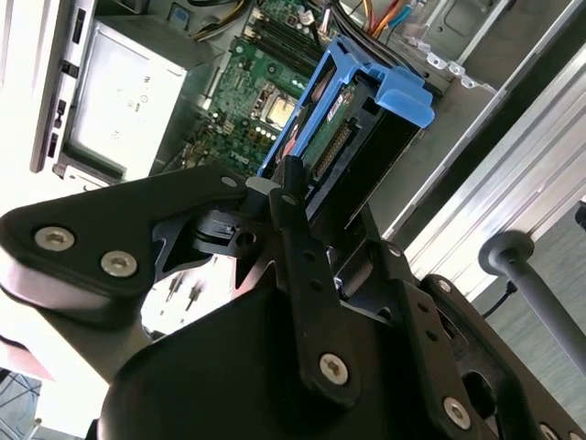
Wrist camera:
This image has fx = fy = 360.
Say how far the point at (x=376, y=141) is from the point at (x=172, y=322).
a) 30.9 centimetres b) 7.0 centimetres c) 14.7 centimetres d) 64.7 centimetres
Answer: d
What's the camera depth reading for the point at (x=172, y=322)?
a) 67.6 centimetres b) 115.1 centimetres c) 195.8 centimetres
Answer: a
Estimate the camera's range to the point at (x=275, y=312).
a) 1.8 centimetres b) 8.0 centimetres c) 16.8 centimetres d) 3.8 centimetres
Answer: b
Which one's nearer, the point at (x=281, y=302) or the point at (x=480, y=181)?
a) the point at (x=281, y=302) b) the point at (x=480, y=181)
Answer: a
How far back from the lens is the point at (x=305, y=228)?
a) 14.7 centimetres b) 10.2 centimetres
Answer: b
